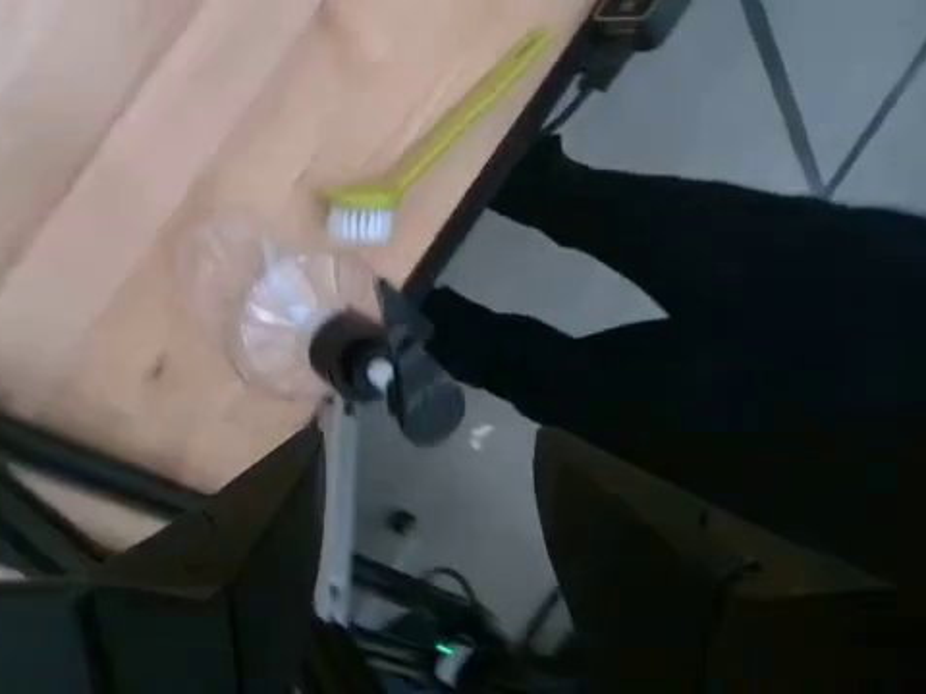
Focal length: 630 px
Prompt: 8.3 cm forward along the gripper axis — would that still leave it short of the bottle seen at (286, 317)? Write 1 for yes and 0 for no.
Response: 1

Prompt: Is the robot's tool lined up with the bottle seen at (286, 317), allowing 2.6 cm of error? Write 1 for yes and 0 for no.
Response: 0

